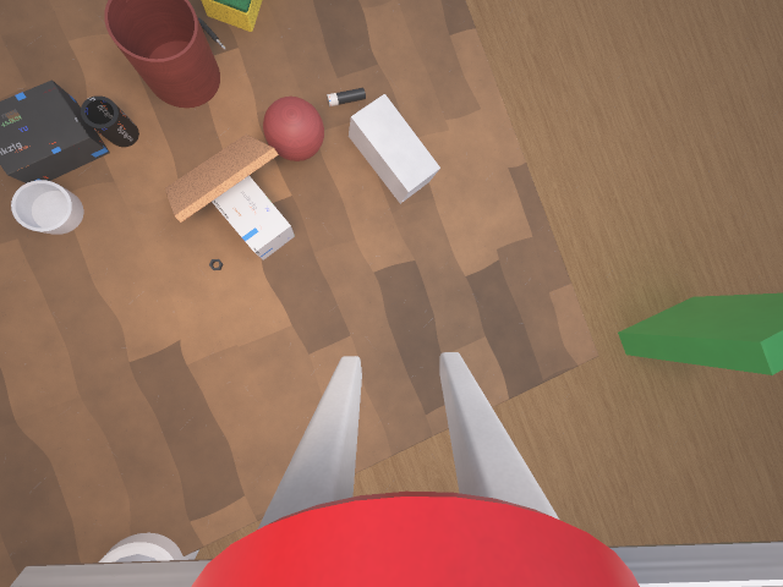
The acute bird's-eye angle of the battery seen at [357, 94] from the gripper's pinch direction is 16°.
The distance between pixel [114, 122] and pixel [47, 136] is 68 mm.
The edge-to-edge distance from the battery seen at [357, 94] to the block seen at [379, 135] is 25 mm.
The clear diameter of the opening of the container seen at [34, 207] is 49 mm.
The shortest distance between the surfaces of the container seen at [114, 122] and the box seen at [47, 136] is 6 mm.
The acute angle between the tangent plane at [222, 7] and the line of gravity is 2°.
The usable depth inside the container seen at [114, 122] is 42 mm.
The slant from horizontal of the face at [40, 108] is 0°.
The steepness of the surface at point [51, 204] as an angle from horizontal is 0°.
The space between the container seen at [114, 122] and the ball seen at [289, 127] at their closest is 148 mm.
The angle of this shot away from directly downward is 11°.
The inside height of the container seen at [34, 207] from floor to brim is 20 mm.
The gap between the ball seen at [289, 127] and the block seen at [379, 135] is 33 mm.
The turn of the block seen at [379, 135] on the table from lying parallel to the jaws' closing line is 54°.
